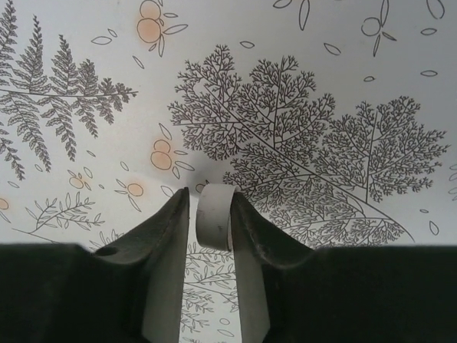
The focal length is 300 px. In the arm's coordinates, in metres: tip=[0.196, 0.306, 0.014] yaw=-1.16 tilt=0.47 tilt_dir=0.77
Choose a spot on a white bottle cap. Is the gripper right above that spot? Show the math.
White bottle cap: pixel (214, 217)
Where the gripper would land: (209, 196)
Offset right in the picture ≈ 0.006 m
Offset up in the picture ≈ -0.002 m
Picture right, in the arm's axes = (cos(yaw), sin(yaw)) = (cos(-1.16), sin(-1.16)) = (0.399, -0.917)
Picture up, in the arm's axes = (-sin(yaw), cos(yaw)) = (0.917, 0.399)
Move = offset right × picture right + offset up × picture up = 0.006 × (0.399, -0.917) + (-0.002) × (0.917, 0.399) = (0.001, -0.006) m
Goal = tip + move = (0.196, 0.306) + (0.001, -0.006) = (0.197, 0.300) m
Length of the move = √(0.001² + (-0.006)²) = 0.006 m
Lined up (within 0.02 m)? 0.006 < 0.02, so yes
